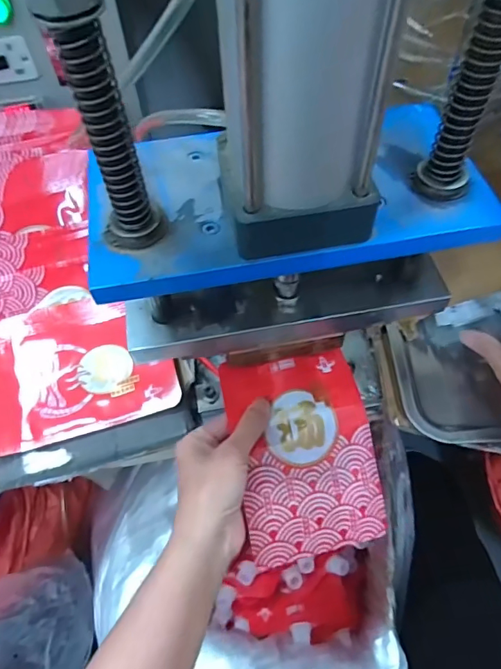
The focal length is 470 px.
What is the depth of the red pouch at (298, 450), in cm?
38.7
